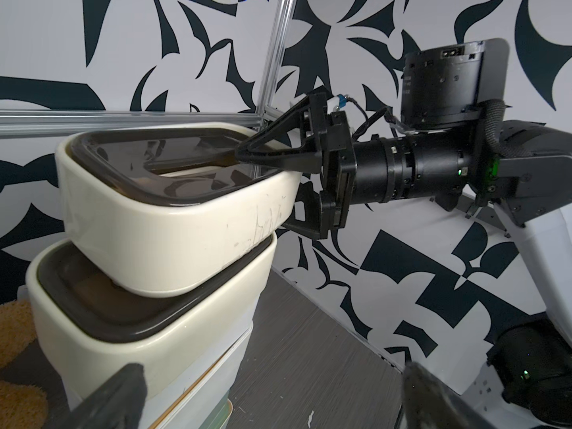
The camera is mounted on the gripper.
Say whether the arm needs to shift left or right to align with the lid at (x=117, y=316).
Confirmed: left.
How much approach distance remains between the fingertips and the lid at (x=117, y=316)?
Looks like 57 millimeters.
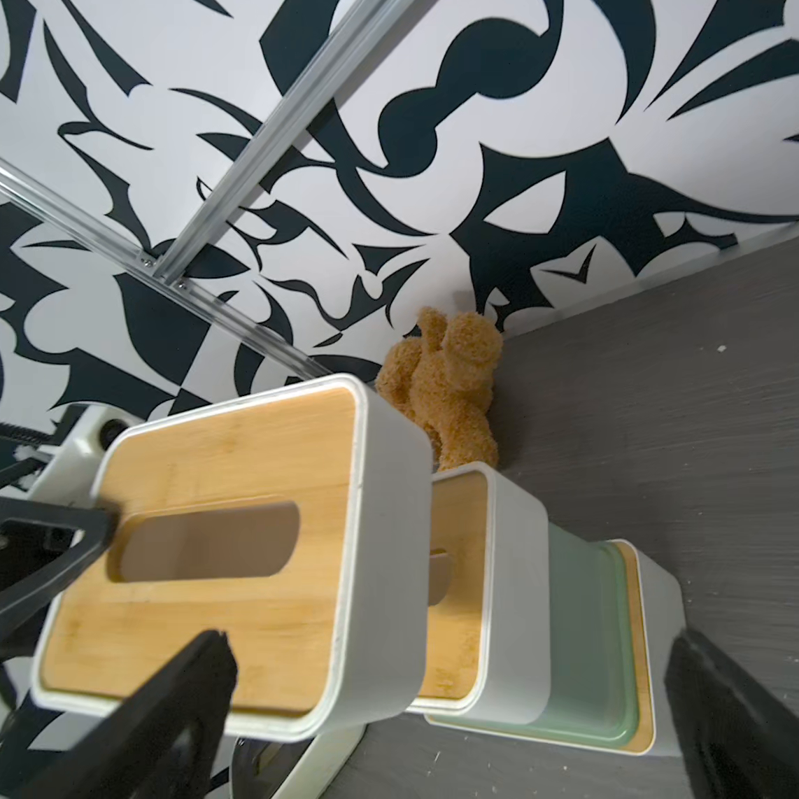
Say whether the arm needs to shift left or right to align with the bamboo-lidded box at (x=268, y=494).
Confirmed: left.
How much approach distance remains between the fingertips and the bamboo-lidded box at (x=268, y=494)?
Looks like 93 millimeters.
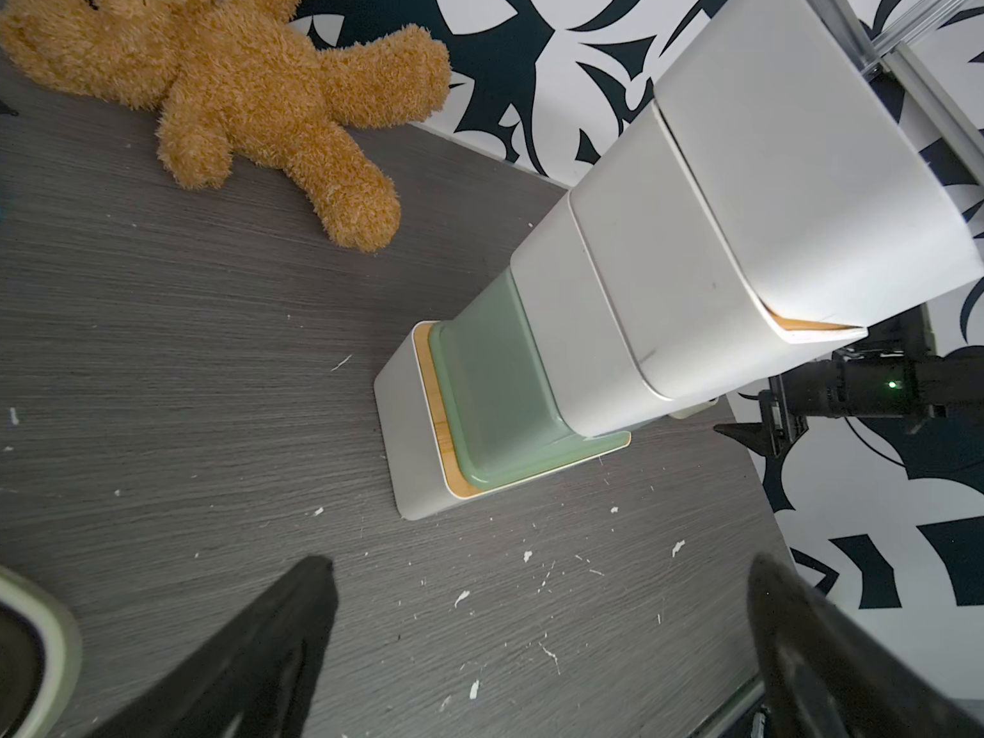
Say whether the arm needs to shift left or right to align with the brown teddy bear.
Confirmed: left.
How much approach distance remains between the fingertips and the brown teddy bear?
Looks like 309 millimeters.
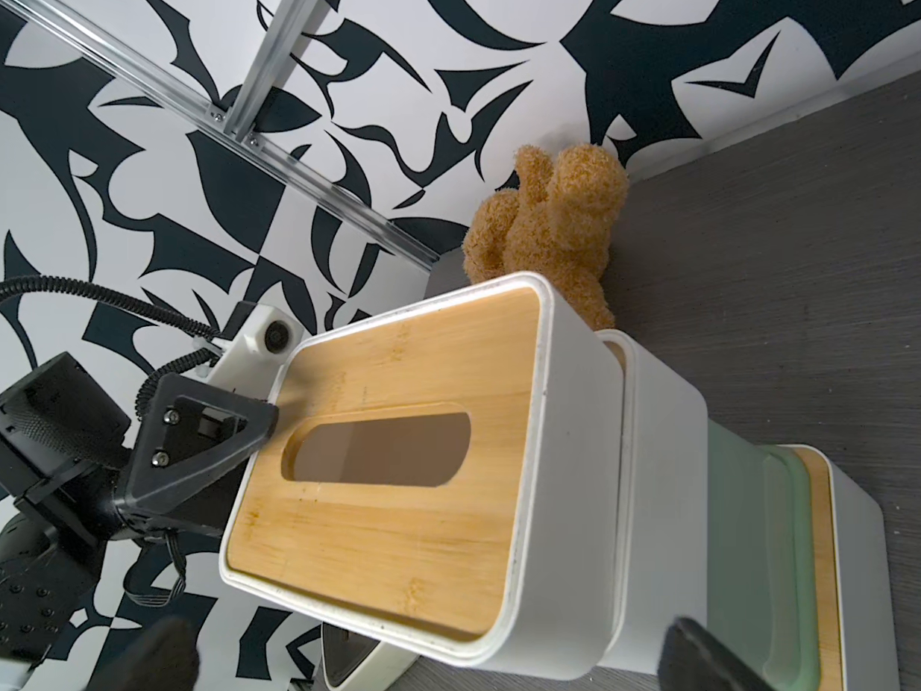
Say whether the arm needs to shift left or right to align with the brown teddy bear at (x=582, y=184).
Confirmed: right.
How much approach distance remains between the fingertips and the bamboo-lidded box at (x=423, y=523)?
Looks like 72 millimeters.
